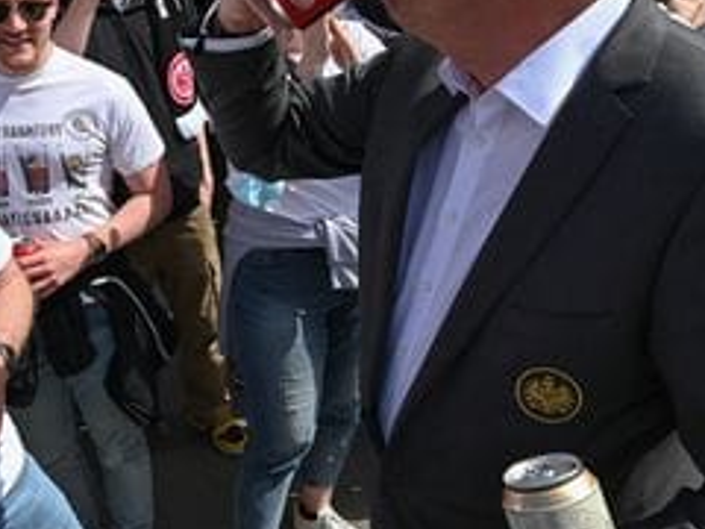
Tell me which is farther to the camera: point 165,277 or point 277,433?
point 165,277

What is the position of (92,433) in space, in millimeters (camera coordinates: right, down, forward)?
(-905, 584, 3025)

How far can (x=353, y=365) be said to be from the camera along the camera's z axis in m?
3.30

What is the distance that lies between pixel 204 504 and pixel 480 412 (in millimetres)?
2510

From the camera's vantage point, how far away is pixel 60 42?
3149 millimetres

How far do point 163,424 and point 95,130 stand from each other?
192cm

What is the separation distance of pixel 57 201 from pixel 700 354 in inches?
80.3

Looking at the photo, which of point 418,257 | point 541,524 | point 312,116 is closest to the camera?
point 541,524

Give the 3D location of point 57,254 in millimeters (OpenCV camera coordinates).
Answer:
(-947, -29, 2736)

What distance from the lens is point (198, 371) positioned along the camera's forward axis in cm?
403

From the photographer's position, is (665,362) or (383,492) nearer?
(665,362)

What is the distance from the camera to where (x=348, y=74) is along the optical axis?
7.18 feet

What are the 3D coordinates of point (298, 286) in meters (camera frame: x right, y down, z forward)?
(-0.19, 0.07, 2.98)

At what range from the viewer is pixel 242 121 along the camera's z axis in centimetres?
201

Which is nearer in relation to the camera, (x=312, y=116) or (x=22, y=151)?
(x=312, y=116)

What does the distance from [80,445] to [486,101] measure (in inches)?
86.0

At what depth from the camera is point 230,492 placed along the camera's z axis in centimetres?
394

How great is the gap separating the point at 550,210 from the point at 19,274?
59.7 inches

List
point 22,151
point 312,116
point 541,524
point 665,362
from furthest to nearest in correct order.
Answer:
point 22,151
point 312,116
point 665,362
point 541,524

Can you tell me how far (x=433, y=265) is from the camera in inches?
67.5

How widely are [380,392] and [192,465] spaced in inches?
95.3

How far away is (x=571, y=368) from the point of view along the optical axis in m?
1.53

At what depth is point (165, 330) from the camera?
3.12m
